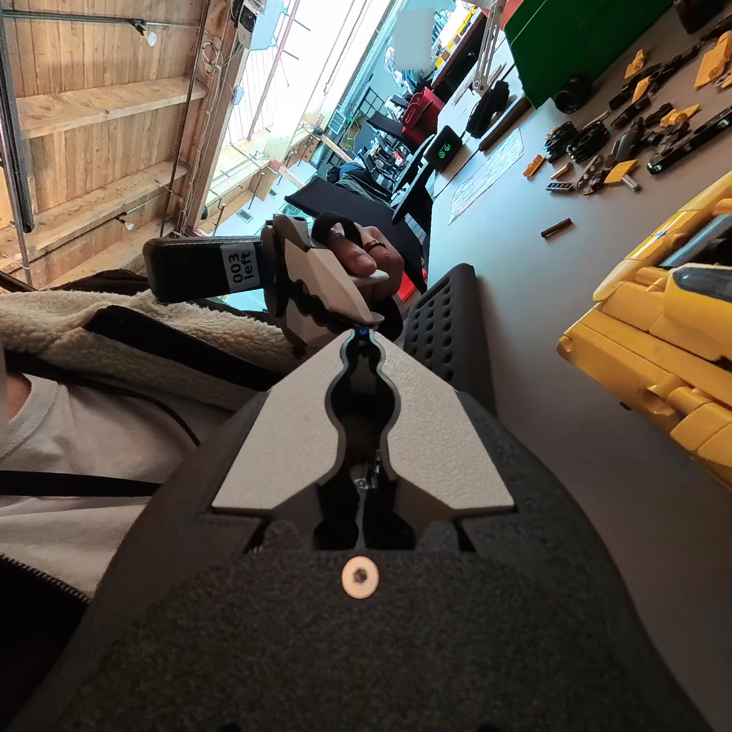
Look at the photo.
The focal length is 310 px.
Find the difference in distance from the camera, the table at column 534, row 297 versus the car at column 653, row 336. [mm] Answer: approximately 136 mm
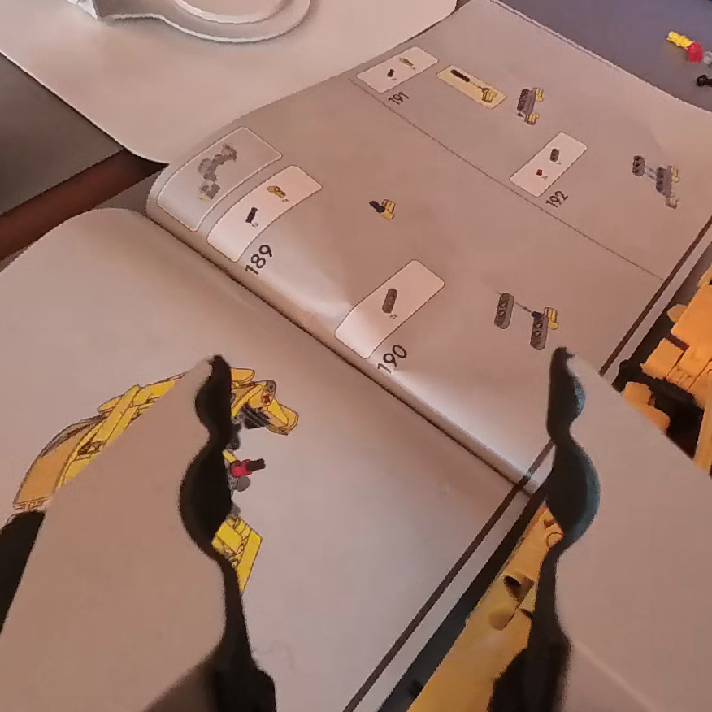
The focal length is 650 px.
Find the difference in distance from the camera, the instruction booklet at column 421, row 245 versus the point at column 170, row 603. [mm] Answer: approximately 195 mm
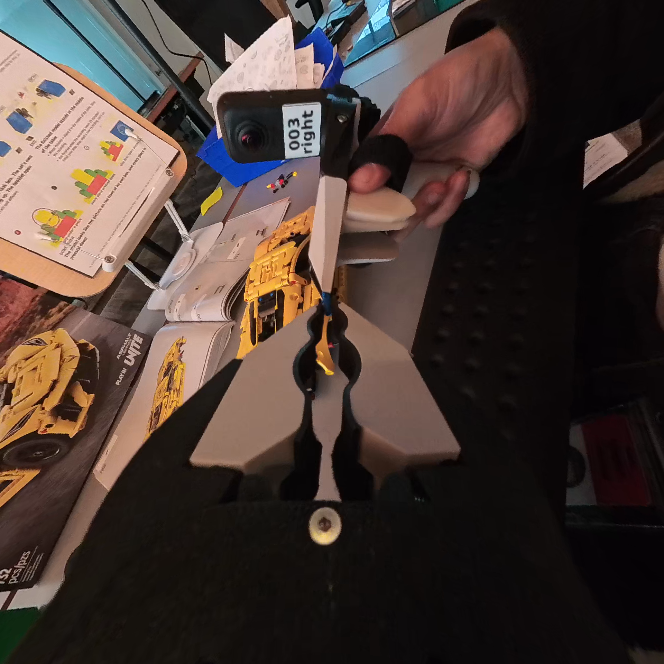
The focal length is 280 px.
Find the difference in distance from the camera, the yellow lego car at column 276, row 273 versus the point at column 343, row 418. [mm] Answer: approximately 212 mm
